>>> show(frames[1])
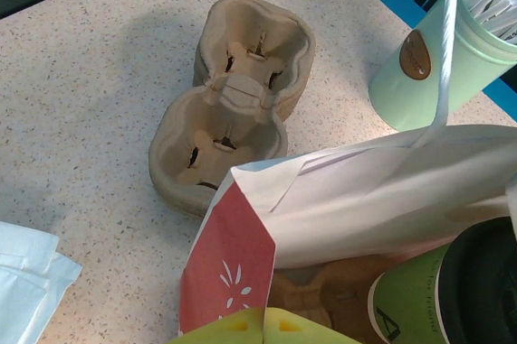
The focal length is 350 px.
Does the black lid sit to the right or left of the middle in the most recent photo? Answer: right
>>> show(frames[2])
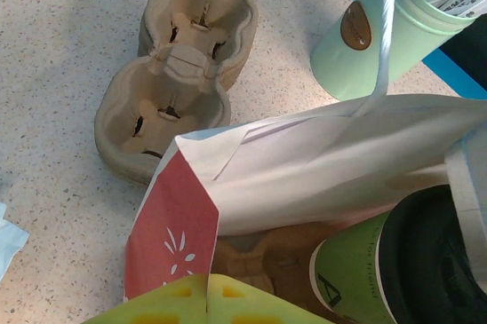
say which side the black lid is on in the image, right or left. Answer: right
